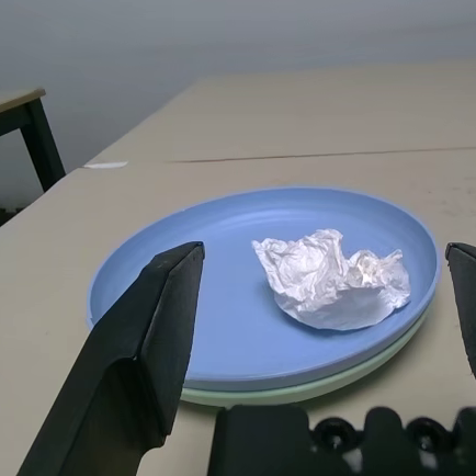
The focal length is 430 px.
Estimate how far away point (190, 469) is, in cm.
17.4
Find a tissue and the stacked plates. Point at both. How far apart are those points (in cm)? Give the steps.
Tissue: at (329, 279), depth ≈ 20.1 cm
Stacked plates: at (231, 335), depth ≈ 22.7 cm
Difference in the image plane ≈ 5.9 cm
Depth difference = 22.7 - 20.1 = 2.6 cm
Distance = √(difference in the image plane² + depth difference²) = √(5.9² + 2.6²) = 6.4 cm
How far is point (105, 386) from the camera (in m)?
0.073
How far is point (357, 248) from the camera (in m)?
0.282
